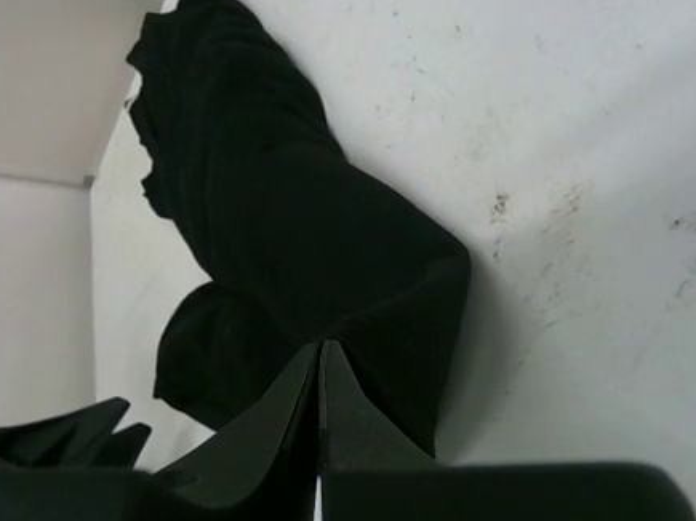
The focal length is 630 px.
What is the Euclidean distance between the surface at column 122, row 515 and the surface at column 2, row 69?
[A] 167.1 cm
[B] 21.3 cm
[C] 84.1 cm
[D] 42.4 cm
[C]

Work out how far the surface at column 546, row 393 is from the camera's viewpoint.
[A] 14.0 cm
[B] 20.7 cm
[B]

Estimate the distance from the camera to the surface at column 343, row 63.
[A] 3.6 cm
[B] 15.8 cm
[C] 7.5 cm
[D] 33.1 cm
[D]

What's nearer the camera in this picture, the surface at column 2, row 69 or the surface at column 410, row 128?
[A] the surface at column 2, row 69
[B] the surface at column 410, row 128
[B]

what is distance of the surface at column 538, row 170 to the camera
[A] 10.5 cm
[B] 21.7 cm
[B]

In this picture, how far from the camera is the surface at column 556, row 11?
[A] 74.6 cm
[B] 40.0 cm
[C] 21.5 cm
[C]

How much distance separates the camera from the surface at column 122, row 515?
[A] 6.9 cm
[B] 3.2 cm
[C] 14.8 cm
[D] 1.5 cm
[B]

